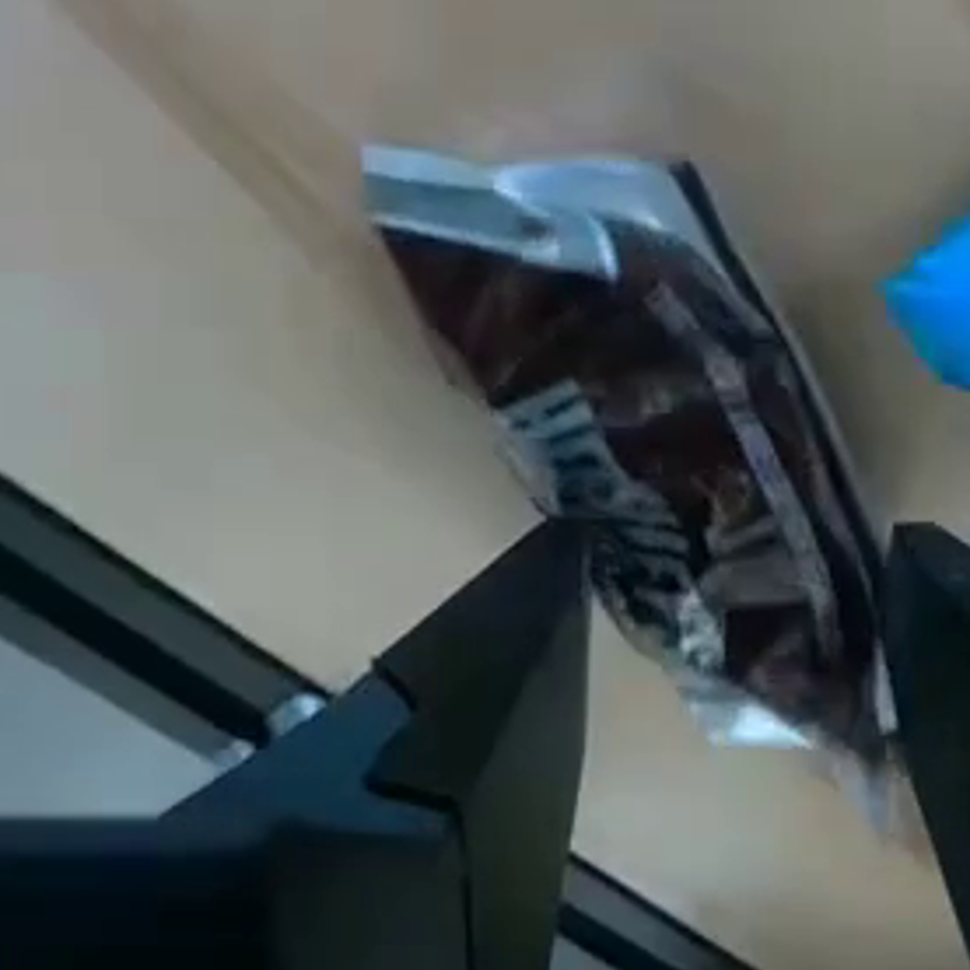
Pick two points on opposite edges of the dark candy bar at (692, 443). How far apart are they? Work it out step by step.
True span ≈ 2.6 cm
Opposite edges: (564, 517), (813, 374)
Span in the image = √((813 - 564)² + (517 - 374)²) = 287 px
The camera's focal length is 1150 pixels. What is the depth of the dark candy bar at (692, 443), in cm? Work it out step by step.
Depth = focal length · true span / span in the image = 1150 · 2.6 / 287 = 10.4 cm
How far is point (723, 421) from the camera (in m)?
0.097
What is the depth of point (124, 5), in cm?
8.7
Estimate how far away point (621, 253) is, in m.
0.090
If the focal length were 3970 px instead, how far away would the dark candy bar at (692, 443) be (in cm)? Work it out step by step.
Depth = focal length · true span / span in the image = 3970 · 2.6 / 287 = 36.0 cm
